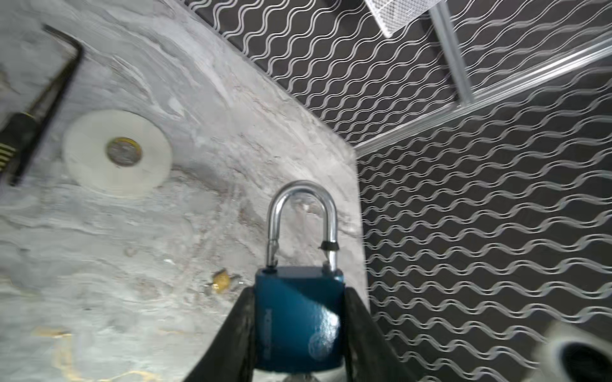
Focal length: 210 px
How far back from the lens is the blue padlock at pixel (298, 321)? roughly 8.2 centimetres
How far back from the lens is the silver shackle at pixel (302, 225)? roughly 53.9 centimetres
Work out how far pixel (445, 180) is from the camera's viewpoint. roughly 66.4 centimetres
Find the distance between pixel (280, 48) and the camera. roughly 57.2 centimetres
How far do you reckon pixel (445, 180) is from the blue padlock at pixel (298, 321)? roughly 73.8 centimetres
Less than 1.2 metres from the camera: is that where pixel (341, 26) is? yes
